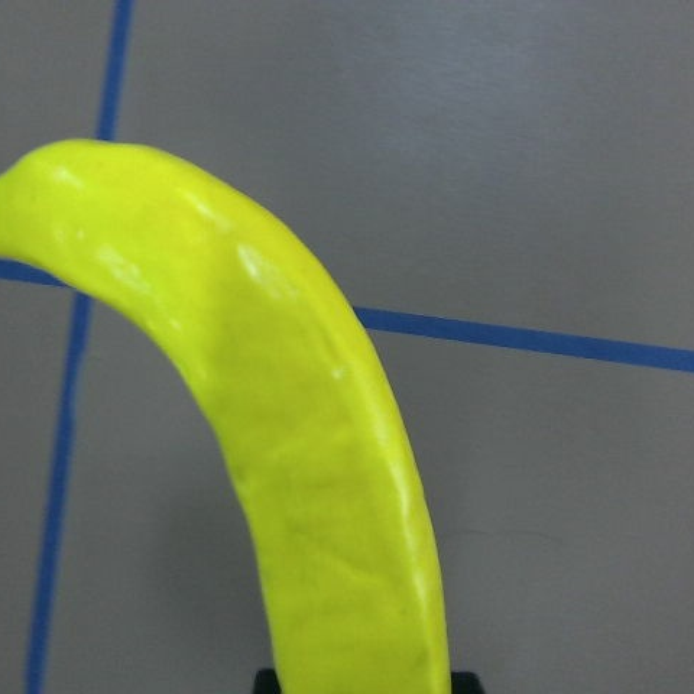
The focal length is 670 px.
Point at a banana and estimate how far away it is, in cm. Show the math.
Location: (132, 224)
Edge pixels: (26, 156), (446, 645)
Size in the image = √((446 - 26)² + (645 - 156)²) = 645 px
Physical size ≈ 13.1 cm
Depth = focal length · physical size / size in the image = 670 · 13.1 / 645 = 13.6 cm
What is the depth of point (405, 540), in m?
0.125
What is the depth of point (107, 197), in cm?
13.2
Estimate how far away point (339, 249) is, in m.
0.337
